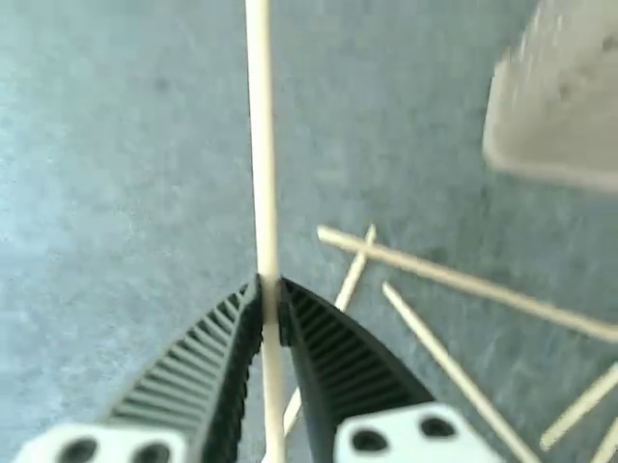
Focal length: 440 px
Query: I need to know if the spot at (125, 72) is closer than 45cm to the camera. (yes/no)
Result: yes
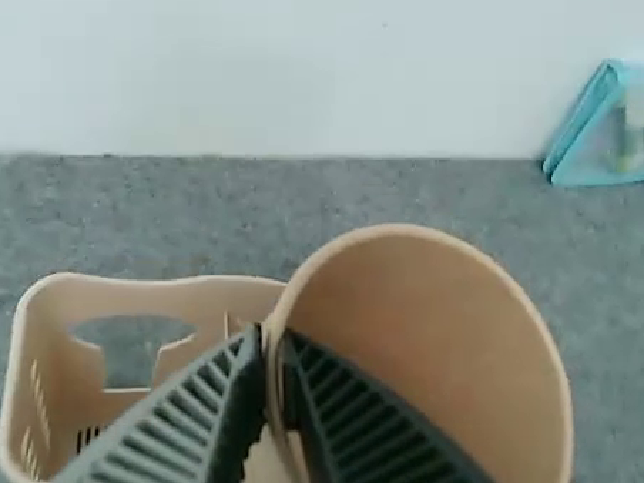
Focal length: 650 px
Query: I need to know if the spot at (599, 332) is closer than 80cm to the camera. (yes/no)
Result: yes
